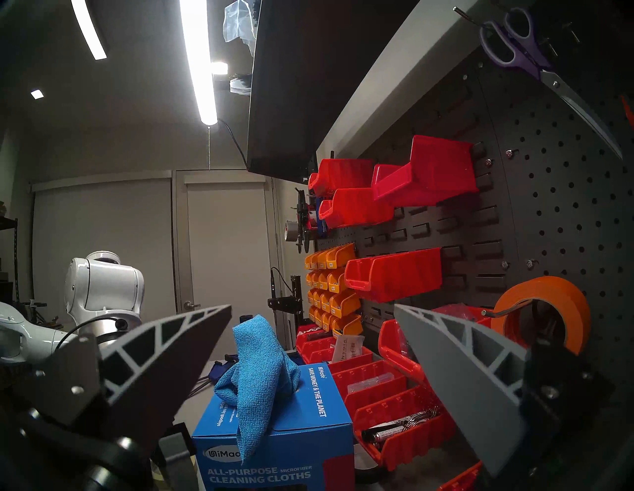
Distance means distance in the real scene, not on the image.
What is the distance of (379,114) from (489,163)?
55.5cm

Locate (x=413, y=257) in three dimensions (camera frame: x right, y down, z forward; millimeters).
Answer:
(171, 24, 402)

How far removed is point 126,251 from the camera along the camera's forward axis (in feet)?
7.521

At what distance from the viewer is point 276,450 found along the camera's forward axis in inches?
9.12

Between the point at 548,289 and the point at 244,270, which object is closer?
the point at 548,289

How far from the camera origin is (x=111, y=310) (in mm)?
257

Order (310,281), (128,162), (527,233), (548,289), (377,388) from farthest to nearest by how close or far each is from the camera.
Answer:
(128,162) > (310,281) > (377,388) > (527,233) > (548,289)

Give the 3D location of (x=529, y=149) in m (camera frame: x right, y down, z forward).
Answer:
(0.280, -0.121, 0.261)

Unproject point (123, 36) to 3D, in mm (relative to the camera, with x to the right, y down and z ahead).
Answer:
(-1384, -1520, 1286)

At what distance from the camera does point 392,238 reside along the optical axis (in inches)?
22.71

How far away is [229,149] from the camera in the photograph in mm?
2682

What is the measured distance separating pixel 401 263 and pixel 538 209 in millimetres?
206

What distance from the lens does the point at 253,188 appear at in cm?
272.6

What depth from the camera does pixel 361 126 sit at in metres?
0.900

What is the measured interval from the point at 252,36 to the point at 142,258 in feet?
8.372

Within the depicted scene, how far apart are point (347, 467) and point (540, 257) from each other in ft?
1.142

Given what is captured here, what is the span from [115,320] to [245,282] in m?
2.417

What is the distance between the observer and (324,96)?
2.245 ft

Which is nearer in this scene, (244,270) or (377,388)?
(377,388)

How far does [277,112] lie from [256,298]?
2184 mm

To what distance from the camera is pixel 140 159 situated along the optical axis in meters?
2.399

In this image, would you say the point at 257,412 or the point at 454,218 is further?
the point at 454,218

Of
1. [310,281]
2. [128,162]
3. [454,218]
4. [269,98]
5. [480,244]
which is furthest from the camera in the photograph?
[128,162]
